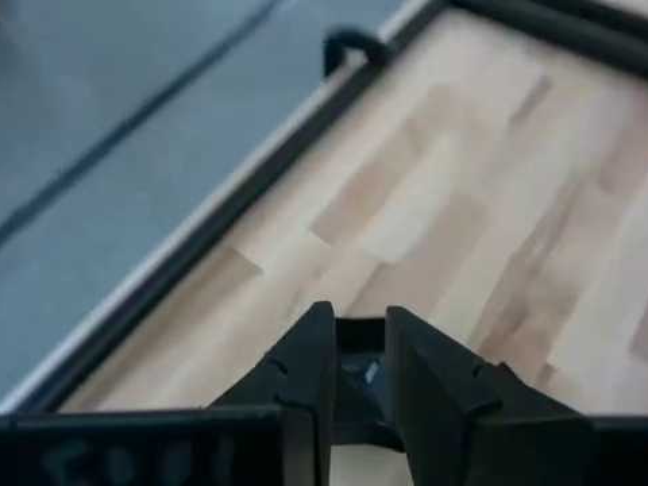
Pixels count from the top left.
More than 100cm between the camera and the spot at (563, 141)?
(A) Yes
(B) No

(B) No

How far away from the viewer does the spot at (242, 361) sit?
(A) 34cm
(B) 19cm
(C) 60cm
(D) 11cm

(A) 34cm

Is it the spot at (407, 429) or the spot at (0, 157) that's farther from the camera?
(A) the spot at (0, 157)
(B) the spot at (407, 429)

(A) the spot at (0, 157)

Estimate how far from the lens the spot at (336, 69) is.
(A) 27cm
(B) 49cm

(B) 49cm

